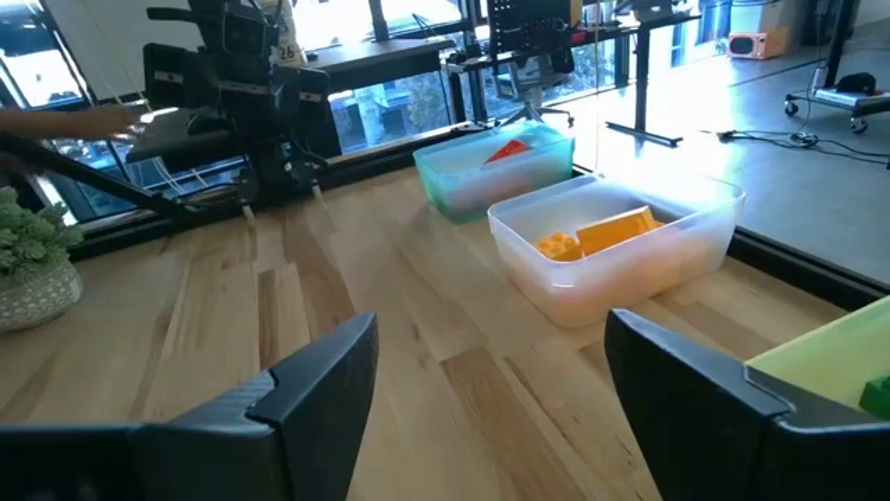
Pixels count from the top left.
Could you work out how far sideways the hand has to go to line up with the yellow-orange block at (x=558, y=245)?
A: left: 9 cm
B: right: 9 cm
=> B: right: 9 cm
If the gripper moves 20 cm in the direction it points, is it still short of the yellow-orange block at (x=558, y=245), or not?
A: No
B: Yes
=> B: Yes
Forward distance along the gripper's axis, fingertips to the teal bin at (x=467, y=183)?
A: 42 cm
B: 89 cm
=> A: 42 cm
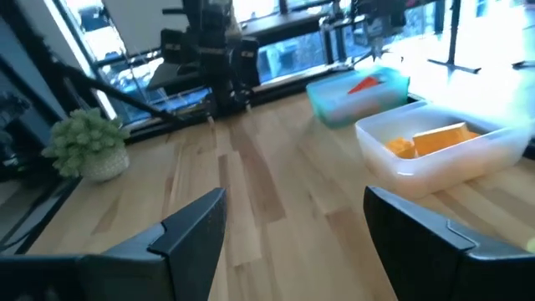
Could you work out how far sideways the hand has to go to line up with the yellow-orange block at (x=435, y=139)?
A: right: 22 cm
B: left: 22 cm
=> A: right: 22 cm
If the gripper moves 60 cm in the direction it points, is it still short of the teal bin at (x=340, y=108), or not?
A: Yes
B: No
=> B: No
Forward distance along the gripper's axis, fingertips to the yellow-orange block at (x=435, y=139)?
A: 26 cm
B: 18 cm
C: 38 cm
D: 56 cm
=> A: 26 cm
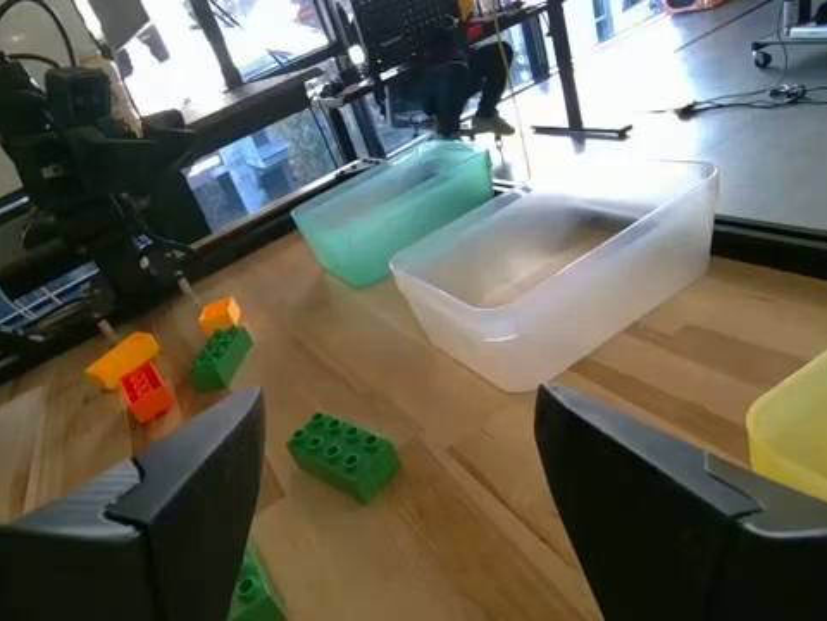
Could you work out how far sideways the hand has to go to line up with the green block at (x=340, y=454)? Roughly is fine.
=> Left: 2 cm
If the gripper moves 20 cm in the direction it points, is it still short of the yellow bin at (x=819, y=423), or not?
A: No
B: Yes
=> A: No
Forward distance along the gripper's axis, fingertips to the green block at (x=340, y=454)?
A: 33 cm
B: 9 cm
C: 65 cm
D: 17 cm
=> D: 17 cm
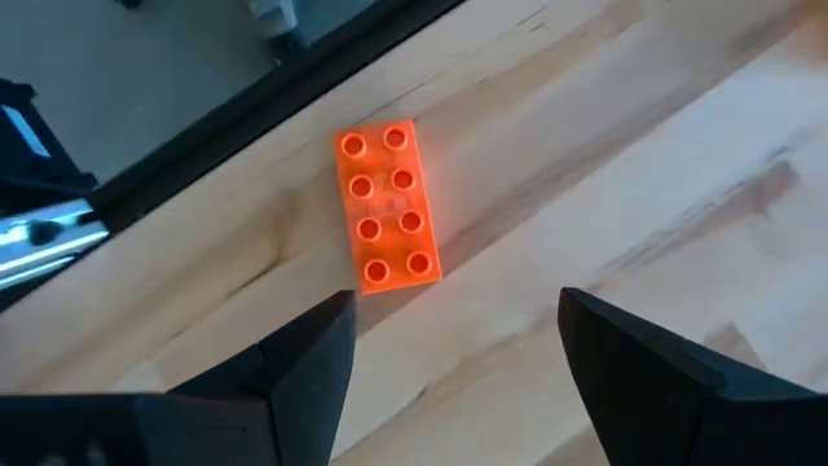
Could you work out how far sideways the hand has to go to line up with the orange studded block at (x=378, y=153)?
A: right: 3 cm
B: left: 3 cm
=> B: left: 3 cm
If the gripper moves 3.7 cm in the direction it points, is it still short of the orange studded block at (x=378, y=153), or not?
A: Yes
B: No
=> A: Yes
